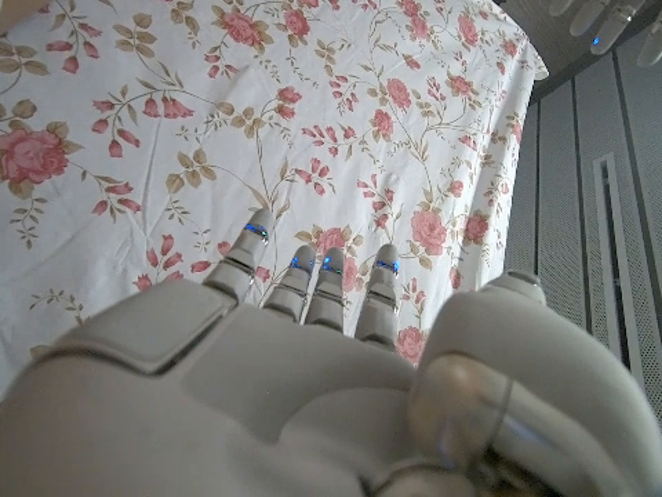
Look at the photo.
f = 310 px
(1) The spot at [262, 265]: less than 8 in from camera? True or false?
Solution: false
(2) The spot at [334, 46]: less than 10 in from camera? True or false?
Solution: false
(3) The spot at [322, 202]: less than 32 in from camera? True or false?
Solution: true
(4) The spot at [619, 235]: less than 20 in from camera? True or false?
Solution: false
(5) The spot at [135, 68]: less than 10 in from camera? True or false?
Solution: false
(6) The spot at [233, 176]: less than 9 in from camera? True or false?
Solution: false
